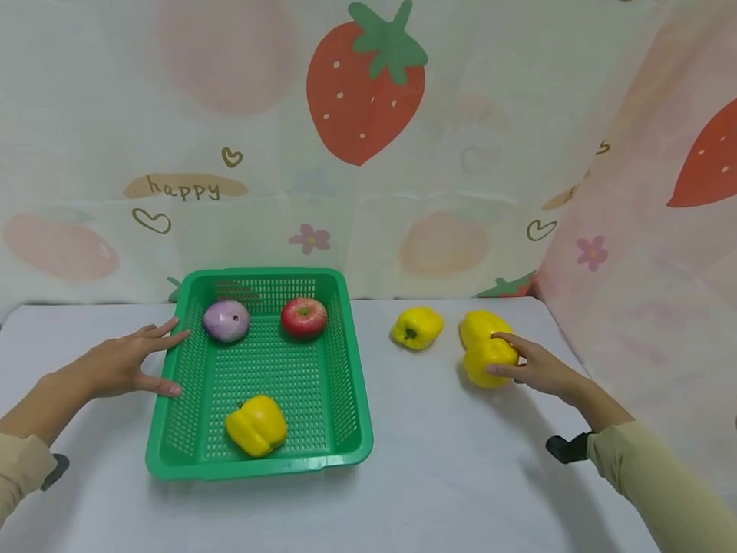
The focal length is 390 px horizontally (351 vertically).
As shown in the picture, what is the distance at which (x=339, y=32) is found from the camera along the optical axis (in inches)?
15.84

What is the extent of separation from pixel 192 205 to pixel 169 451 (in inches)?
13.85

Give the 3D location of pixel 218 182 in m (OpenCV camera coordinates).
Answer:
(-0.201, -0.140, 0.514)

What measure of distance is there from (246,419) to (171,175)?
0.368 metres

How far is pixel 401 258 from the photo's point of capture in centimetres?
71.0

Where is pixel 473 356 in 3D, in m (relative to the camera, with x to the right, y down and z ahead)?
(0.167, 0.142, 0.647)

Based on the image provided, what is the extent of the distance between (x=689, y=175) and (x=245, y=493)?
2.479ft

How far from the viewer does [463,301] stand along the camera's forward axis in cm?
84.4

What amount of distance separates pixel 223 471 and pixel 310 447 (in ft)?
0.517

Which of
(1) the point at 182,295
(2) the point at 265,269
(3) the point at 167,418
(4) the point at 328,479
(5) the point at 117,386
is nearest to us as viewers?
(5) the point at 117,386

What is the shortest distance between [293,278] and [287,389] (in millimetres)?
205

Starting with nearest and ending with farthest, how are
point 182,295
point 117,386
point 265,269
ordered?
point 117,386 → point 182,295 → point 265,269

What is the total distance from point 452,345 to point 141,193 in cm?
58.2

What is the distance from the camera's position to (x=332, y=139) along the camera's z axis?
499mm

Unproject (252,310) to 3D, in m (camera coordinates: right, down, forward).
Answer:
(-0.209, 0.069, 0.696)

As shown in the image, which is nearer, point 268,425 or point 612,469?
point 612,469

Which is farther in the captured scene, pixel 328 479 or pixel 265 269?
pixel 265 269

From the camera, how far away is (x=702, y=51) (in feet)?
1.722

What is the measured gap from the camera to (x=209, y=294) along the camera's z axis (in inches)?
25.71

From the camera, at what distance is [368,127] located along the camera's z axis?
0.484 metres

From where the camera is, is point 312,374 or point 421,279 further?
point 421,279

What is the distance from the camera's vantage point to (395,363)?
70.0 cm

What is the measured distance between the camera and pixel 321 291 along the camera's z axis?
686 millimetres
